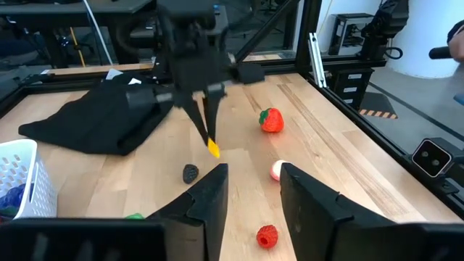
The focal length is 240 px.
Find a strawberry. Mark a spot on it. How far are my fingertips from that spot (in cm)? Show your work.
Where the fingertips would meet: at (255, 173), depth ≈ 11.0 cm
Strawberry: at (271, 119), depth ≈ 42.4 cm
Ahead = object depth - fingertip depth = 42.4 - 11.0 = 31.4 cm
Right of the fingertips ≈ 5.7 cm
Down from the fingertips ≈ -4.2 cm
Total distance = √(ahead² + right² + down²) = √(31.4² + 5.7² + (-4.2)²) = 32.2 cm
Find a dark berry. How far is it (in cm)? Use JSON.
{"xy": [191, 170], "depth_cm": 33.9}
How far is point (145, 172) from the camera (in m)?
0.36
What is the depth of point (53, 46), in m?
1.84
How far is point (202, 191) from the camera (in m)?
0.07
